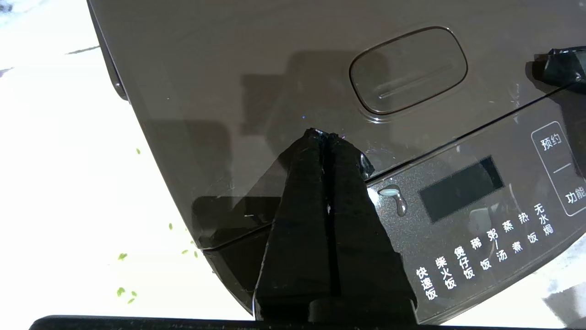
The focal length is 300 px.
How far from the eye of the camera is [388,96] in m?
0.158

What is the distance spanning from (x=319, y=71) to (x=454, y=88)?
0.243 feet

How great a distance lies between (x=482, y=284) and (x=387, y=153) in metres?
0.080

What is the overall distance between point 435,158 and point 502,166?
37 millimetres

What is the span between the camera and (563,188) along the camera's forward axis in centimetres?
15.8

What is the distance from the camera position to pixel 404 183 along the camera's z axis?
14.9cm

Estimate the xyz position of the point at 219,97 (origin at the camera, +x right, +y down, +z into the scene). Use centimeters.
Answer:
(-3.7, -3.7, 15.3)

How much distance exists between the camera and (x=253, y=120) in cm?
15.2

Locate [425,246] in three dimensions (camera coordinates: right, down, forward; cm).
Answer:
(6.4, 3.7, 14.6)

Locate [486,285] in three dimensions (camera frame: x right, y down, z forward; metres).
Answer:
(0.096, 0.057, 0.148)

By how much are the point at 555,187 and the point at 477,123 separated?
0.053 metres

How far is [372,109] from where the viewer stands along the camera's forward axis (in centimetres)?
15.6

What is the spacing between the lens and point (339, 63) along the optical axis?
0.158 metres

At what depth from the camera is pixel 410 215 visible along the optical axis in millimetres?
147

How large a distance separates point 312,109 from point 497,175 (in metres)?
0.102

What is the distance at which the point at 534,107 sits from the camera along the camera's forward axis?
16.2 centimetres

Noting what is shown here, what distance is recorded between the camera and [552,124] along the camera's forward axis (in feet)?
0.527

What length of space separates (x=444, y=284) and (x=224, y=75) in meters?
0.151
